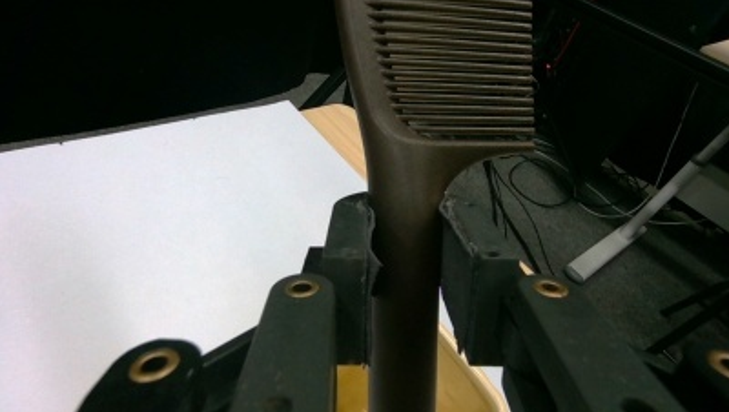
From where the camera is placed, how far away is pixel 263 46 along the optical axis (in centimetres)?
96.6

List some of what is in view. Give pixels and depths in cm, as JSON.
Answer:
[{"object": "comb", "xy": [405, 250], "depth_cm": 9.5}, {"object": "cup", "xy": [460, 392], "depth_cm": 19.0}]

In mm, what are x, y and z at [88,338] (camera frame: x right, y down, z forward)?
(-182, 87, 263)

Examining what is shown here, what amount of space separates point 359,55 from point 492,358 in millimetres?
71

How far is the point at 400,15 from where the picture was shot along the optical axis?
0.296 ft

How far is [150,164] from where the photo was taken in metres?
0.38

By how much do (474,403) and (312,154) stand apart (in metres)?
0.32

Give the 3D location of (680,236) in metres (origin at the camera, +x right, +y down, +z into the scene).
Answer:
(1.325, 0.126, 1.624)

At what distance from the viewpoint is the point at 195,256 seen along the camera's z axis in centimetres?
32.2

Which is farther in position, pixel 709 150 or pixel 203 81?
pixel 709 150

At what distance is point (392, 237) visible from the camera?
3.76 inches

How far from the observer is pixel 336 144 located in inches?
18.75

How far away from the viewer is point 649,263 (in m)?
1.46

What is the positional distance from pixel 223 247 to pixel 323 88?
45.21 inches

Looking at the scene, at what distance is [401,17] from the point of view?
0.297ft

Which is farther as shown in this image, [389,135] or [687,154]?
[687,154]

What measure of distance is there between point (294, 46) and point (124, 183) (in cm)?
81.1

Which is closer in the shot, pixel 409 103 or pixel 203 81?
pixel 409 103
